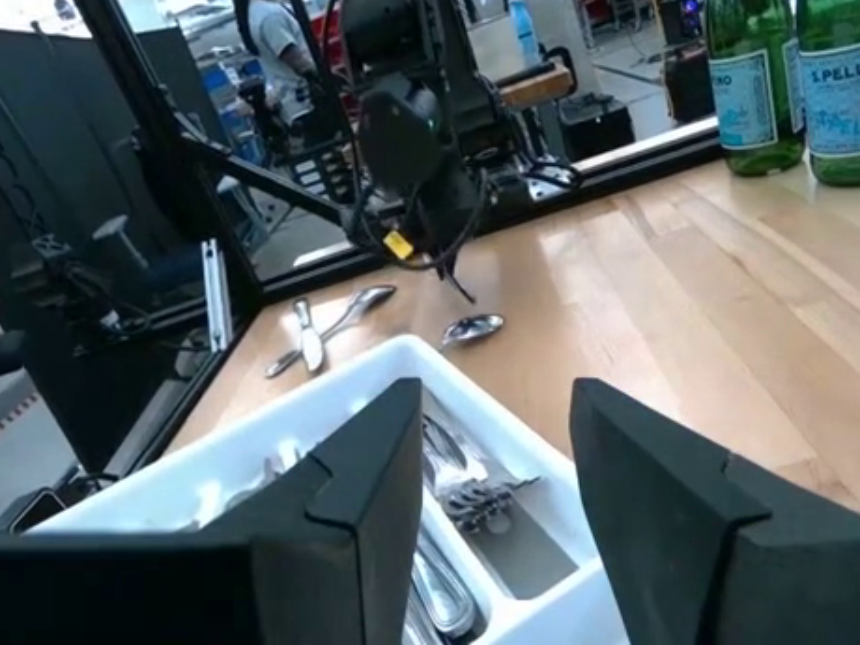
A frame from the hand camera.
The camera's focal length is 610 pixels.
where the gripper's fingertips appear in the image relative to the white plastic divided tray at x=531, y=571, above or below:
Above.
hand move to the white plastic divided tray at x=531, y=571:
Right: 3.1 cm; down: 16.3 cm; forward: 13.1 cm.
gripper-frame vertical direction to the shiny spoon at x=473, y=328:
Down.
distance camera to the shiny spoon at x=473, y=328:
53.9 cm.
